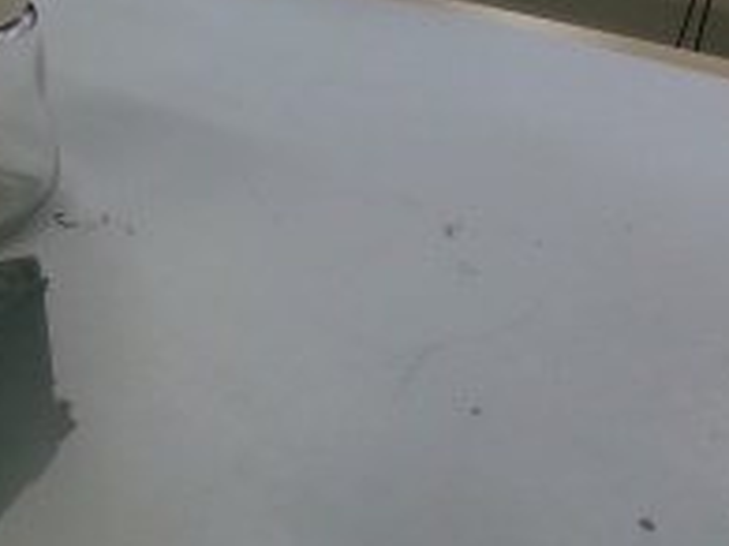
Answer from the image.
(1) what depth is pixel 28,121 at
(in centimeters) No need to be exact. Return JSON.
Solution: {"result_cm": 25}
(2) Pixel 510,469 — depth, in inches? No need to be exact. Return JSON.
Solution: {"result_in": 8}
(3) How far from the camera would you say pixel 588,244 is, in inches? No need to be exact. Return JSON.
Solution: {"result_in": 11}
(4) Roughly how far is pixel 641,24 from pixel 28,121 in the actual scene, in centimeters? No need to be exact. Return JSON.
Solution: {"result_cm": 142}
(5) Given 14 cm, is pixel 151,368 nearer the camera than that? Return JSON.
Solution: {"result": false}
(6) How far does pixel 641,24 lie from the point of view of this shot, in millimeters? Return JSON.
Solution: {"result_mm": 1471}
